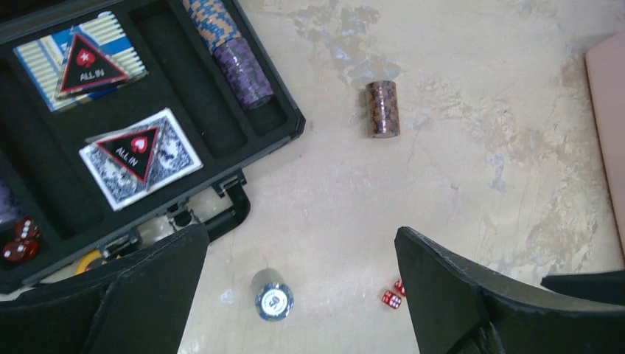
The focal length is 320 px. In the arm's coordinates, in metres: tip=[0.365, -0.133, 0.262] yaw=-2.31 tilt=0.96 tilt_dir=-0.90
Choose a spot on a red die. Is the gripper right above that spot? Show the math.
Red die: pixel (391, 299)
Where the gripper would land: (261, 218)
Offset right in the image ≈ 0.169 m
Offset up in the image ≈ -0.103 m
Image right, in the arm's axes = (cos(yaw), sin(yaw)) = (cos(-2.31), sin(-2.31)) = (-0.674, -0.739)
Image up, in the arm's axes = (-sin(yaw), cos(yaw)) = (0.739, -0.674)
Move = offset right * image right + offset up * image up = 0.169 * (-0.674, -0.739) + (-0.103) * (0.739, -0.674) = (-0.190, -0.055) m
Goal = tip + move = (0.365, -0.133) + (-0.190, -0.055) = (0.175, -0.188) m
Distance to move = sqrt((-0.190)^2 + (-0.055)^2) = 0.198 m
Lined up (within 0.02 m)? 0.198 >= 0.02, so no
